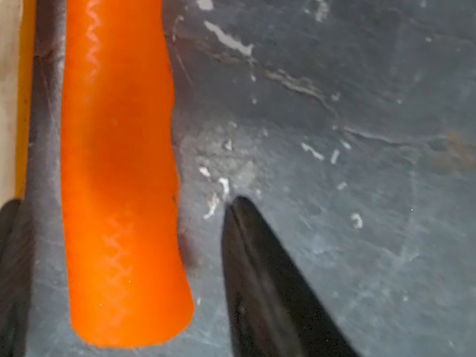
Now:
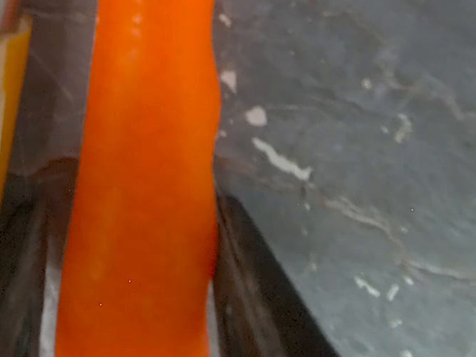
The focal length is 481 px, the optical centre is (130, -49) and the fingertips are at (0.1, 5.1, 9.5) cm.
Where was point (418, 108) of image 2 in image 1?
out of view
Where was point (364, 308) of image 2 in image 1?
[312, 171]
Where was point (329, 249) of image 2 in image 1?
[276, 116]
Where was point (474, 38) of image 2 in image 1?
out of view
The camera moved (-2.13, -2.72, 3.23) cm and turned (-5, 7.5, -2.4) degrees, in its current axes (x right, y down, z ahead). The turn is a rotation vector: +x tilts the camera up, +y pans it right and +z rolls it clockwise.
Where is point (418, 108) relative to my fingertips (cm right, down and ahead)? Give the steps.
In image 1: out of view, so can't triangulate
Depth ≈ 9.0 cm
Right of the camera ≈ 5.4 cm
Down from the camera ≈ 2.7 cm
From the fingertips = (right, down, depth) − fingertips = (5.4, 2.7, 9.0) − (0.1, 5.1, 9.5) = (5.3, -2.4, -0.5) cm
Would the fingertips close on that exact spot? no
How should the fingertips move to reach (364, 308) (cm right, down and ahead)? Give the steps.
In image 1: (312, 171)
Lens distortion: small
With the camera's turn undone = (312, 171) rotated by (5, -7.5, 2.4) degrees = (230, 121)
Disparity in y = 121 − 308 = -187 px
Pixels from centre = 121 − (-49) = 170 px
Depth = (focal length × move down − pixels from centre × move ahead) ÷ disparity = (481 × (-2.72) − 170 × 3.23) ÷ (-187) = (-1308.32 − 549.1) ÷ (-187) = -1857.42 ÷ (-187) = 9.9 cm
Right of the camera ≈ 4.9 cm
Down from the camera ≈ 6.9 cm
From the fingertips = (right, down, depth) − fingertips = (4.9, 6.9, 9.9) − (0.1, 5.1, 9.5) = (4.8, 1.8, 0.4) cm
Would the fingertips close on that exact spot? no
